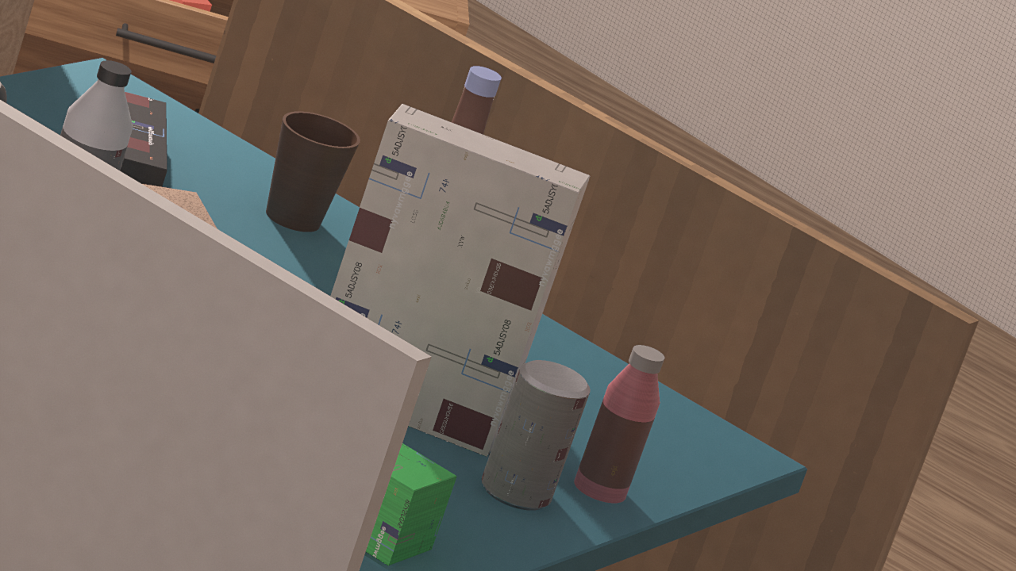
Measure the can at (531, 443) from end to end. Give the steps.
True size ≈ 13.4 cm
Edges: (510, 505), (560, 364)
Apparent size = √((560 − 510)² + (505 − 364)²) = 150 px
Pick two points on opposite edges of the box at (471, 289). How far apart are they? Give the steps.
True size ≈ 18.7 cm
Edges: (346, 246), (541, 314)
Apparent size = √((541 − 346)² + (314 − 246)²) = 207 px
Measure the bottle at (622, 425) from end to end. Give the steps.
True size ≈ 14.9 cm
Edges: (596, 499), (650, 347)
Apparent size = √((650 − 596)² + (499 − 347)²) = 161 px
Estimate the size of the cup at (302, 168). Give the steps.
True size ≈ 12.0 cm
Edges: (277, 223), (327, 116)
Apparent size = √((327 − 277)² + (223 − 116)²) = 118 px
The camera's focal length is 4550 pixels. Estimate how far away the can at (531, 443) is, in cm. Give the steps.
Distance = focal length × true size ÷ apparent size = 4550 × 13.4 ÷ 150 = 406.5 cm
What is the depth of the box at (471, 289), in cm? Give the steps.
Distance = focal length × true size ÷ apparent size = 4550 × 18.7 ÷ 207 = 411.0 cm
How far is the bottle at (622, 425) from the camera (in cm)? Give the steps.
Distance = focal length × true size ÷ apparent size = 4550 × 14.9 ÷ 161 = 421.1 cm
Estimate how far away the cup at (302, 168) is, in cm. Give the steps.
Distance = focal length × true size ÷ apparent size = 4550 × 12.0 ÷ 118 = 462.7 cm
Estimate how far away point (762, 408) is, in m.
4.644
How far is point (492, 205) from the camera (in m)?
4.073
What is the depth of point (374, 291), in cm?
412.4
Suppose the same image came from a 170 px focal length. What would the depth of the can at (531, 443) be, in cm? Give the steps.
Distance = focal length × true size ÷ apparent size = 170 × 13.4 ÷ 150 = 15.2 cm
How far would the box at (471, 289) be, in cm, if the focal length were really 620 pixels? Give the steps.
Distance = focal length × true size ÷ apparent size = 620 × 18.7 ÷ 207 = 56.0 cm
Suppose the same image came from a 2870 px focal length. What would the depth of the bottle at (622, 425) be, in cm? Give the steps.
Distance = focal length × true size ÷ apparent size = 2870 × 14.9 ÷ 161 = 265.6 cm
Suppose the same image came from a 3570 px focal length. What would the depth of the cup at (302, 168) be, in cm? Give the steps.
Distance = focal length × true size ÷ apparent size = 3570 × 12.0 ÷ 118 = 363.1 cm
